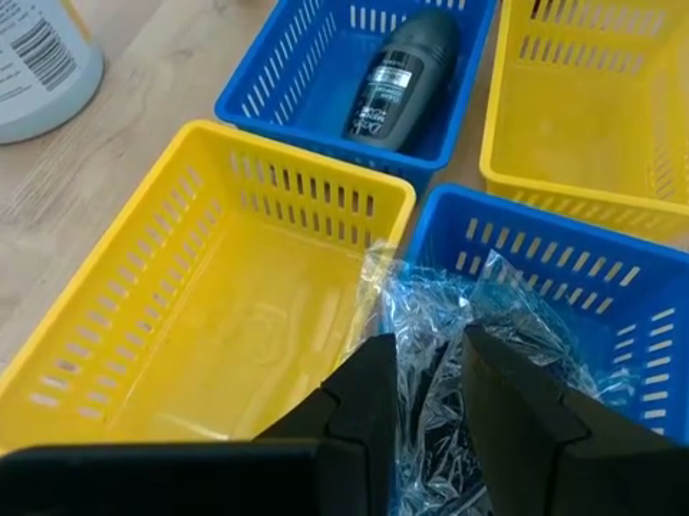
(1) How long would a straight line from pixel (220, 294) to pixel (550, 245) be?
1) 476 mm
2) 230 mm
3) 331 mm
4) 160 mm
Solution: 4) 160 mm
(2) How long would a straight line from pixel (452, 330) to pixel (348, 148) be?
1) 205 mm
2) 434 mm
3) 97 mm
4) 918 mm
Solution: 3) 97 mm
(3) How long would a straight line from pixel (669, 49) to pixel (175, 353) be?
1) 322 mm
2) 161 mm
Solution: 1) 322 mm
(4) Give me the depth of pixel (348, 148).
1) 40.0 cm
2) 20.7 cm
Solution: 2) 20.7 cm
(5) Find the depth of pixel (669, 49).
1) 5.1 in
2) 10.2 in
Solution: 2) 10.2 in
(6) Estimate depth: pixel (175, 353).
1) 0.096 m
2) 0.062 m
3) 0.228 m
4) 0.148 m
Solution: 3) 0.228 m
